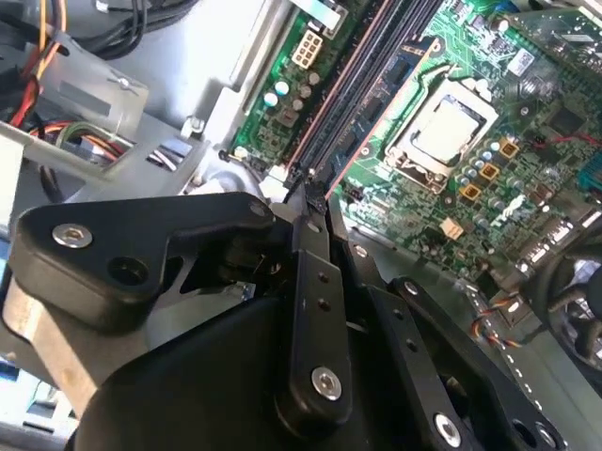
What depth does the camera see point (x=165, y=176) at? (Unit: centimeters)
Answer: Depth: 19.6 centimeters.
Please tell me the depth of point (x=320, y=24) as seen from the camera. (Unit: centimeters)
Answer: Approximately 20.7 centimeters.
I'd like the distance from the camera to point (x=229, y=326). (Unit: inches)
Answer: That's 2.9 inches.
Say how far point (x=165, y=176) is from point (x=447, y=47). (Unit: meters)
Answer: 0.182 meters
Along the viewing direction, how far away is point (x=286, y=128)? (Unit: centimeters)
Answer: 24.5 centimeters.
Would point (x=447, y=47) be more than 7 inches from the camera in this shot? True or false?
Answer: true
